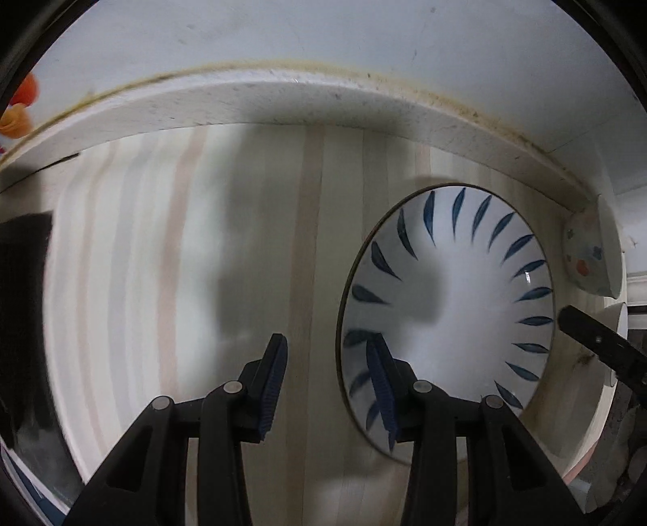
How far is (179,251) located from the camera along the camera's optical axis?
146 millimetres

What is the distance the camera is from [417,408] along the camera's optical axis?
0.228 ft

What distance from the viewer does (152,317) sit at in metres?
0.141

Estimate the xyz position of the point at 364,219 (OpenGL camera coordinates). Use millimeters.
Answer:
(26, 35, -163)

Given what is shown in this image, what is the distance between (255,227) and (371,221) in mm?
77

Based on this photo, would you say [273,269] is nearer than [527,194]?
Yes

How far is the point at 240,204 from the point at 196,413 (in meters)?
0.128

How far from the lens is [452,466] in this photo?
0.133 feet

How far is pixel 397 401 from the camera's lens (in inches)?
2.86

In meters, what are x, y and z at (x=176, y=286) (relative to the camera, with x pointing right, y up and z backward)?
(-0.099, -0.010, -0.144)

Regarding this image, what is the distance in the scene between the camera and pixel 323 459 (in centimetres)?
14.3

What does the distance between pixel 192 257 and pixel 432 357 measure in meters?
0.175

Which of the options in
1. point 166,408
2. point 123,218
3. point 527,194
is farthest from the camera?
point 527,194

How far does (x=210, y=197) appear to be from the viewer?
15.0cm

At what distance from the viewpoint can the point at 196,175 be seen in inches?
5.94

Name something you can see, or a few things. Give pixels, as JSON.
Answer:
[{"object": "patterned bowl", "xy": [586, 259]}, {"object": "hob", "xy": [24, 299]}]

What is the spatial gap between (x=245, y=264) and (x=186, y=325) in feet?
0.194

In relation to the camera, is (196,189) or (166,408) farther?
(196,189)
